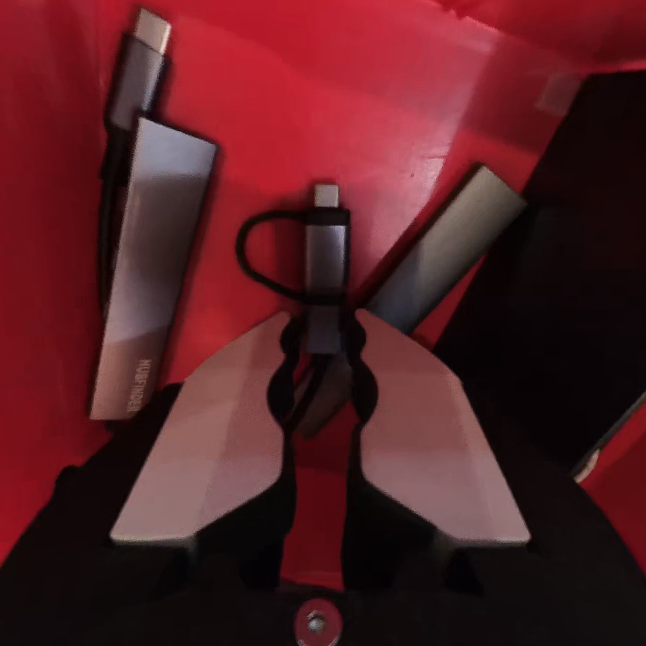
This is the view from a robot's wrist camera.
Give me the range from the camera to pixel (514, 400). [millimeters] Roughly 116 millimeters
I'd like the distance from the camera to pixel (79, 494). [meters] Roughly 0.067 meters
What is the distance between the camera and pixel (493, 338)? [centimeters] Roughly 13.1 centimeters
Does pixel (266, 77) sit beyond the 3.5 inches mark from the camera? Yes
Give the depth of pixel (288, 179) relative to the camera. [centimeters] Roughly 12.7 centimeters
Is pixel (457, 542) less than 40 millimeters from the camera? No
